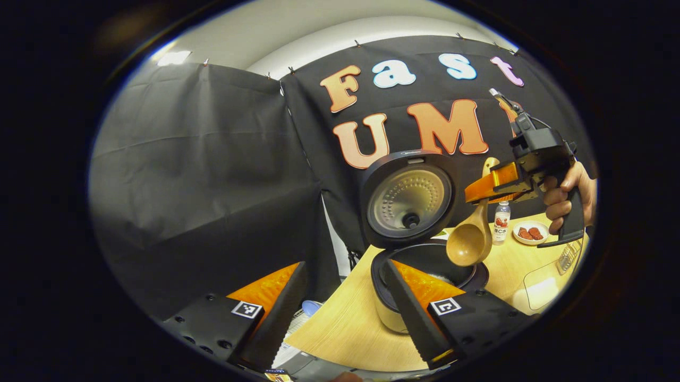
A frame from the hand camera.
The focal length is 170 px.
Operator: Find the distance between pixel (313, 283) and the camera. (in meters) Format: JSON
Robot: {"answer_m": 1.044}
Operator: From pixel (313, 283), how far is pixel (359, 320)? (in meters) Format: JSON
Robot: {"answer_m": 0.868}
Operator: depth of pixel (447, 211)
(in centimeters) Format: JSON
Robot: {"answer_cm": 35.0}
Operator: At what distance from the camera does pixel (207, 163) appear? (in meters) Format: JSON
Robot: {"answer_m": 0.507}
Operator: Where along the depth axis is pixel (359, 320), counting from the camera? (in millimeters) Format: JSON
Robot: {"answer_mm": 298}
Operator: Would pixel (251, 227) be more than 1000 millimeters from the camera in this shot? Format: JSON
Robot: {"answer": false}
